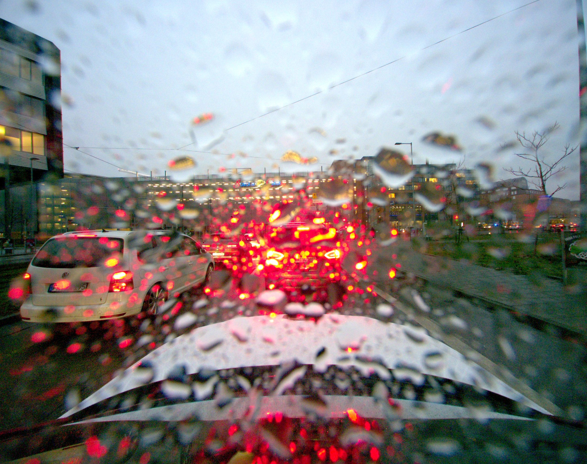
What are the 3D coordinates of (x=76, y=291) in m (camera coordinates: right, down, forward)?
(-3.27, 0.88, 3.25)

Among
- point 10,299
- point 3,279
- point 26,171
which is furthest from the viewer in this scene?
point 26,171

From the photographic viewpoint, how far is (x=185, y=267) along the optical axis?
5.05 meters

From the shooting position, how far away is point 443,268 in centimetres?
768

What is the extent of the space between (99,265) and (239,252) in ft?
22.4

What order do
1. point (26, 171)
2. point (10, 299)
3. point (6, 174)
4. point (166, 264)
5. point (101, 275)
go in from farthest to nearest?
1. point (26, 171)
2. point (6, 174)
3. point (10, 299)
4. point (166, 264)
5. point (101, 275)

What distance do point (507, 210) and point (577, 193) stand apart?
34846 mm

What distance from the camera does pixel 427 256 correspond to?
10314 mm

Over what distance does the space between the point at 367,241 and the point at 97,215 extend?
73.9 ft

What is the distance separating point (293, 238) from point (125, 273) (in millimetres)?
3032

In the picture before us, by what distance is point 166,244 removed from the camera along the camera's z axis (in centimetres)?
432

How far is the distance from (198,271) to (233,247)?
14.7 ft

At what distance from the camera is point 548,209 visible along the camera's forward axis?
8256mm

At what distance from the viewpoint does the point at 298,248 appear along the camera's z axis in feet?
15.9

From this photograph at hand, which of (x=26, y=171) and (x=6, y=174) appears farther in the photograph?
(x=26, y=171)

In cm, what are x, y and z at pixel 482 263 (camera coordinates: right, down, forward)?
(664, 116, 790)

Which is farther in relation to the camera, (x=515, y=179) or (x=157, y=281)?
(x=515, y=179)

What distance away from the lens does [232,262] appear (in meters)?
10.00

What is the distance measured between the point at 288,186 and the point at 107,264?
2438 centimetres

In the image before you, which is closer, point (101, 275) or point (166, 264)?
point (101, 275)

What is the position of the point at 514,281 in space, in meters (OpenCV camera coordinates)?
(5.46, 1.27, 5.52)

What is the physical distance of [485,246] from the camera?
43.9ft

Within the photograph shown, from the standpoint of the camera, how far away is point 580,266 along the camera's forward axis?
4988 millimetres
